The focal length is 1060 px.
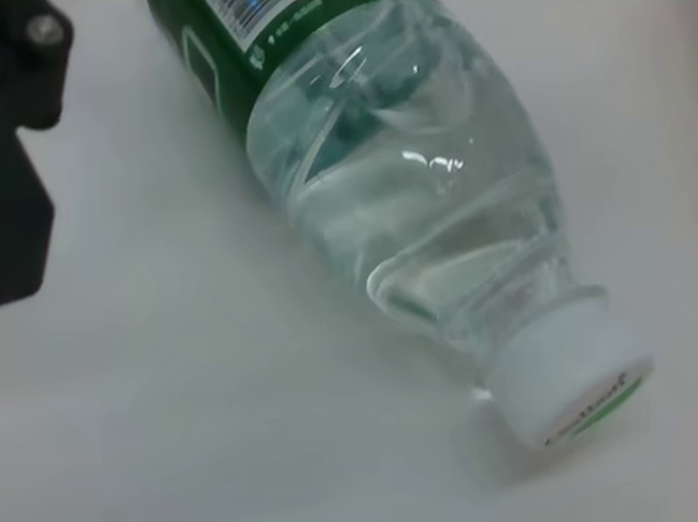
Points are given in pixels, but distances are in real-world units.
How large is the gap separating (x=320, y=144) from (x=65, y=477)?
0.308 feet

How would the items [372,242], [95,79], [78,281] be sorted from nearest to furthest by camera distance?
[372,242], [78,281], [95,79]

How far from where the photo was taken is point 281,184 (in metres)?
0.246

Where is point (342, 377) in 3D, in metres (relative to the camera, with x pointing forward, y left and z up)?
(0.254, 0.001, -0.028)

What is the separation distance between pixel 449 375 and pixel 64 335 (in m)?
0.094

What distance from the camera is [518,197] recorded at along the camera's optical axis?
0.226 meters

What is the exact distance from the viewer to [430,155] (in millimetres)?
229

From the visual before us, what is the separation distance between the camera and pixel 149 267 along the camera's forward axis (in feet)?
0.883

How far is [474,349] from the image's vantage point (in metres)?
0.223

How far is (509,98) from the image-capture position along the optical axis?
239 mm

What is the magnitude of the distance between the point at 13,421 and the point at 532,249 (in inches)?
4.89

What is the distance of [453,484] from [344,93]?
91 millimetres

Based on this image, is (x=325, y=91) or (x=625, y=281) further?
(x=625, y=281)

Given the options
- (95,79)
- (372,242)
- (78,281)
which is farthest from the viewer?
(95,79)

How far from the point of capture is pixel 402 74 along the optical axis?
234 mm

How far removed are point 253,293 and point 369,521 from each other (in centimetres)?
6.6

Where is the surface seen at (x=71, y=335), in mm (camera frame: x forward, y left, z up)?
(257, 68, -18)

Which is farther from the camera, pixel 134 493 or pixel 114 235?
pixel 114 235

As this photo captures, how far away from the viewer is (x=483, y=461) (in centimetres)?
24.3

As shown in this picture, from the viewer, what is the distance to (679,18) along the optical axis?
0.327 metres

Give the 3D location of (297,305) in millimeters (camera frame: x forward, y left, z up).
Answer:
(265, 13, -11)

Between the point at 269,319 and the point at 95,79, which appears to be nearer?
the point at 269,319

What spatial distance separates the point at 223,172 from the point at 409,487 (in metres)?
0.102
